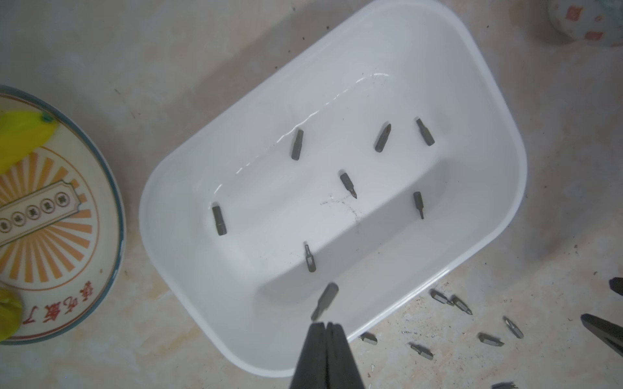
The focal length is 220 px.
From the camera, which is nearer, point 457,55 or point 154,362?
point 457,55

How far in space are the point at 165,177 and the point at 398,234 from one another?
191 millimetres

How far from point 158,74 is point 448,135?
25.6 centimetres

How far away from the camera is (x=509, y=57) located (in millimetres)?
196

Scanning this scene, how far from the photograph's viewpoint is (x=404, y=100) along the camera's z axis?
0.194 meters

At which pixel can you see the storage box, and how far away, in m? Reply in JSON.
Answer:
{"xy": [478, 111], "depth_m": 0.145}

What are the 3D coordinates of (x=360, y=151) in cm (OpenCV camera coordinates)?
(4.1, -4.2, 19.8)

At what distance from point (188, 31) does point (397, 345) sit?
334 millimetres

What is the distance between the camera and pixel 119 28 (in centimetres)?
18.2

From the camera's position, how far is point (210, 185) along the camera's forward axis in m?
0.194

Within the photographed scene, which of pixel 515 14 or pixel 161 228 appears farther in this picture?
pixel 515 14

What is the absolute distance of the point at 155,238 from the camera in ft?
0.471

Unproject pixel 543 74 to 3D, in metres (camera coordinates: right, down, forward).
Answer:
(0.208, -0.109, 0.199)

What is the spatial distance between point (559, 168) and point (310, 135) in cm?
23.9

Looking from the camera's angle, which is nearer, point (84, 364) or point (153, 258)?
point (153, 258)

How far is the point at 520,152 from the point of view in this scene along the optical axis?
0.135 m

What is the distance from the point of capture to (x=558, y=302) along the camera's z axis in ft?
0.730

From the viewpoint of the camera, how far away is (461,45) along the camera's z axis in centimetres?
12.7
